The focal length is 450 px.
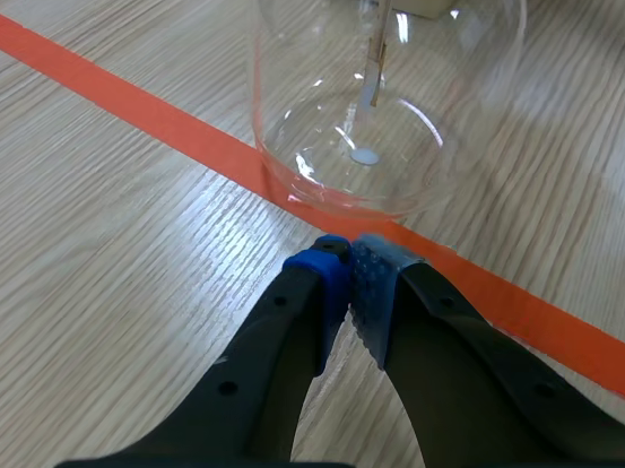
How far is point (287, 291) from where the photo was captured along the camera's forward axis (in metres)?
0.118

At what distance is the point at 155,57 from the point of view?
0.757 feet

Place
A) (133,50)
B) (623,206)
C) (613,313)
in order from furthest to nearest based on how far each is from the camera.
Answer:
(133,50) → (623,206) → (613,313)

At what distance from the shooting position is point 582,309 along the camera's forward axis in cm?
16.2

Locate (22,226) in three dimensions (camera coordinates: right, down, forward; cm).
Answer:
(-11.4, -0.3, 17.4)

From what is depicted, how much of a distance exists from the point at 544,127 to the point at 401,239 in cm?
10.0

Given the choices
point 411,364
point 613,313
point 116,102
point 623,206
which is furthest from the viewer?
point 116,102

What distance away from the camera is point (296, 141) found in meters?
0.201

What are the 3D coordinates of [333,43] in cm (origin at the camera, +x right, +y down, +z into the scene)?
(1.2, -10.3, 23.9)

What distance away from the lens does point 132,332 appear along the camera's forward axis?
15.3 centimetres

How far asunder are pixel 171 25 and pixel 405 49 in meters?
0.129

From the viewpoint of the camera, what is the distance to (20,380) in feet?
0.471

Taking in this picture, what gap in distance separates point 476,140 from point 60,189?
0.603 ft

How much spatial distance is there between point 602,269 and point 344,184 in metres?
0.107

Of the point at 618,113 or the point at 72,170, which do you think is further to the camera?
the point at 618,113

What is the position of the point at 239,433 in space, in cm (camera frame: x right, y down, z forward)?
(-1.2, 3.2, 7.2)

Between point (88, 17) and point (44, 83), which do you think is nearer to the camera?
point (44, 83)

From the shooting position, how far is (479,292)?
0.539 feet

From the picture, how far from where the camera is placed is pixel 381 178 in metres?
0.192

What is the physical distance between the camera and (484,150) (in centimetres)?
20.3

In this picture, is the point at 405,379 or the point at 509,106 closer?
the point at 405,379

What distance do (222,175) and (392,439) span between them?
12.1cm

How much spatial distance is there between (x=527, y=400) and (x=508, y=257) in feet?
0.342
